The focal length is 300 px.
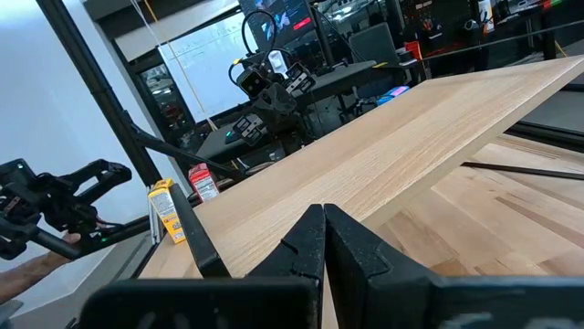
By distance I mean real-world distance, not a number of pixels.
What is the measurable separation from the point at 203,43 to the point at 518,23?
3213 millimetres

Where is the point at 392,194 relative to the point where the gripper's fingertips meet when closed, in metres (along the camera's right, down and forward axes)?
(0.052, 0.001, 0.088)

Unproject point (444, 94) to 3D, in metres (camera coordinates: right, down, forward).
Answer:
(0.176, -0.085, 0.354)

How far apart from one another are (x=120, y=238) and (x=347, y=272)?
0.924m

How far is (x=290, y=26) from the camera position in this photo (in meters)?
1.254

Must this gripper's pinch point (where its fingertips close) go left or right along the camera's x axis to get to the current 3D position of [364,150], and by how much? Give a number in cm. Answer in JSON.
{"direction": "right", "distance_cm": 5.4}

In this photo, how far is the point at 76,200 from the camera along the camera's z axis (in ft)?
2.497

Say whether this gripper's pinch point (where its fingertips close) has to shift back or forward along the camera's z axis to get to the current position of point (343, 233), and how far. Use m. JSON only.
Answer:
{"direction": "back", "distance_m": 0.030}

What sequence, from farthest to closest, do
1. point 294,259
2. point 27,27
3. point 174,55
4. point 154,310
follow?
1. point 174,55
2. point 27,27
3. point 294,259
4. point 154,310

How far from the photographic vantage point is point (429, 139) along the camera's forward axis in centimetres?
25.5

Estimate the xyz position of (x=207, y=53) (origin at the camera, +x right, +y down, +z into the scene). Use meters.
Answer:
(-1.102, -1.340, 3.543)

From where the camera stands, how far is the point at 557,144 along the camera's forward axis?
43.8cm

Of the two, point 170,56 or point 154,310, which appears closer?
point 154,310

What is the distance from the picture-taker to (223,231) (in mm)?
242

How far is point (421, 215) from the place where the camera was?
41.1cm

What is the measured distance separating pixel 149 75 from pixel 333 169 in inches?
158.78

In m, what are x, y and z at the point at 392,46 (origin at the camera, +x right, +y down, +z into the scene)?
(1.037, -1.312, 3.256)

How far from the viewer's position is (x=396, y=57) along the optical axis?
3.120m

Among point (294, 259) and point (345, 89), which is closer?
point (294, 259)

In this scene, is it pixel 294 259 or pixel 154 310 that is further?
pixel 294 259

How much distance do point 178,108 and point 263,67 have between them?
11.364 feet

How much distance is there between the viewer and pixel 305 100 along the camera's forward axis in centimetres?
113.6

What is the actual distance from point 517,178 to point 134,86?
4225 mm

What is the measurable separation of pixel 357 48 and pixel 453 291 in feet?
11.605

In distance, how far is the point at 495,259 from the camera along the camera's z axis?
0.976 ft

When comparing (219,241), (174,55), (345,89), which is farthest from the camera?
(174,55)

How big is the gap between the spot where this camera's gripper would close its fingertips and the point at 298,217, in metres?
0.112
